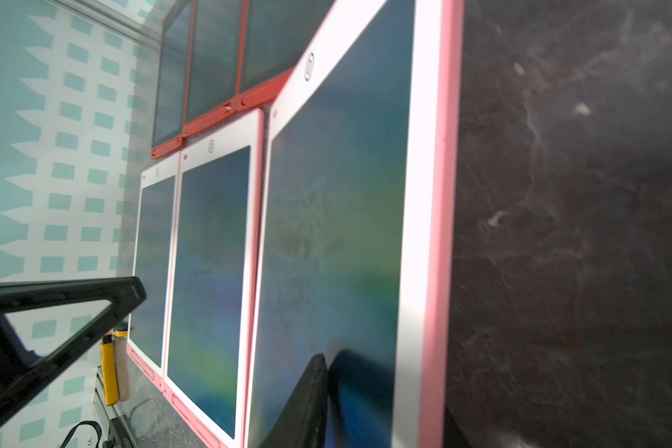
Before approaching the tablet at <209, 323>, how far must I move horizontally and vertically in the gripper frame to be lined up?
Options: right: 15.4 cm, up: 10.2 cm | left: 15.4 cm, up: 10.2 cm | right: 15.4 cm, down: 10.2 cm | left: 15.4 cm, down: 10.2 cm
left: 15.4 cm, down: 10.2 cm
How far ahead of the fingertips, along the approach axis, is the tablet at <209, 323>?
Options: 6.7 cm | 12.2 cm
12.2 cm
